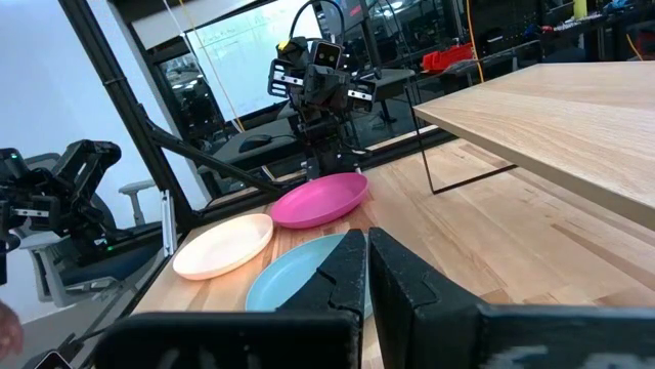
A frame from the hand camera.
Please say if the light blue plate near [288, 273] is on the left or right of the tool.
Left
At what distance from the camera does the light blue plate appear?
45.5 centimeters
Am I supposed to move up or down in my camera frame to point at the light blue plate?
Down
